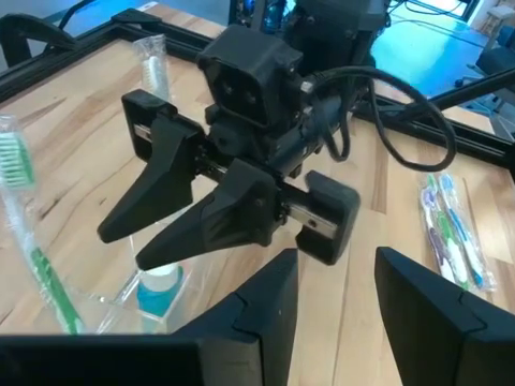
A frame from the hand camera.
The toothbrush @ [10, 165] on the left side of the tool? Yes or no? Yes
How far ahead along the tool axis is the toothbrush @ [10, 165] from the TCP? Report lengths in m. It's 0.069 m.
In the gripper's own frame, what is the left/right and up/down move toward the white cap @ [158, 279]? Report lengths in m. Shift 0.105 m left and 0.067 m down.
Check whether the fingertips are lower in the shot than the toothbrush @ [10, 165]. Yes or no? Yes.
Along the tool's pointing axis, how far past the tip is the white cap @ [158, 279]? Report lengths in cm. 8.9 cm from the fingertips.
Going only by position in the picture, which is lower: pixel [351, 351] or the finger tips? In the picture, pixel [351, 351] appears lower than the finger tips.
